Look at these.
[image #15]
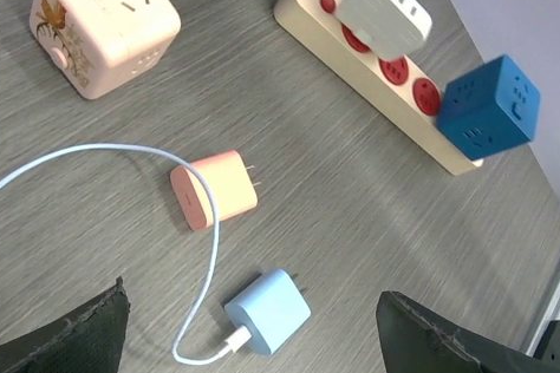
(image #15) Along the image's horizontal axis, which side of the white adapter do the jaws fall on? left
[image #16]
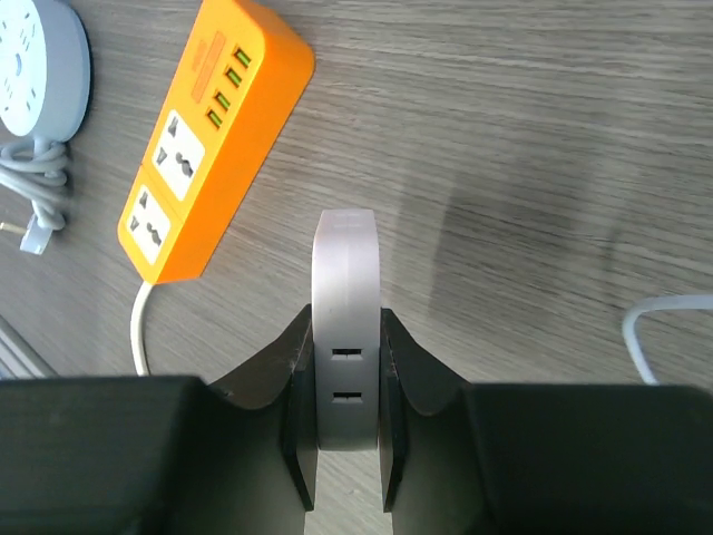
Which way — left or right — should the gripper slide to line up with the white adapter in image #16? left
